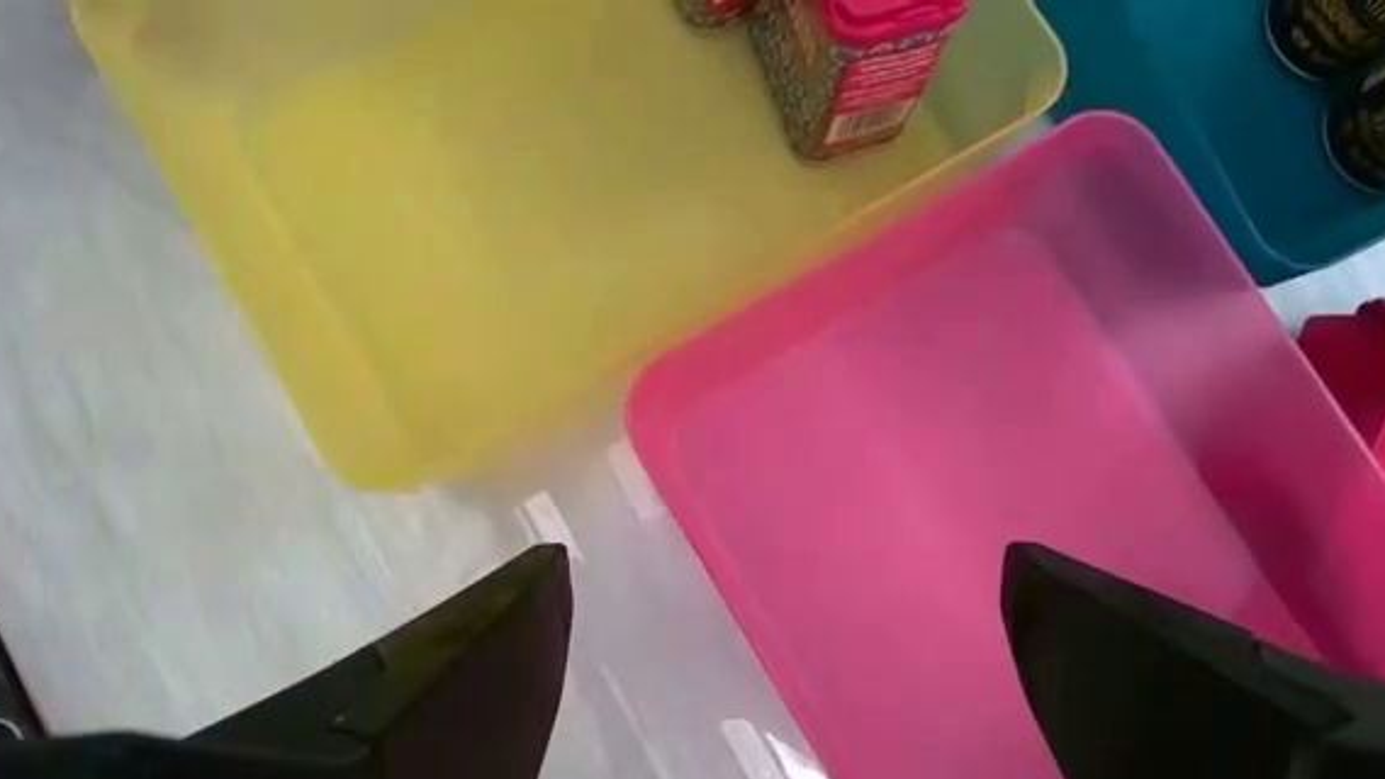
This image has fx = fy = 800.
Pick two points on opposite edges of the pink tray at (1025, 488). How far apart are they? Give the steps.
Real size ≈ 19.2 cm
Opposite edges: (790, 707), (1324, 387)
Size in the image = √((1324 - 790)² + (707 - 387)²) = 623 px
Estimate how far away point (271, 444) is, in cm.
28.6
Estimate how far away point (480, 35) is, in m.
0.31
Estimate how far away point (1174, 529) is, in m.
0.29
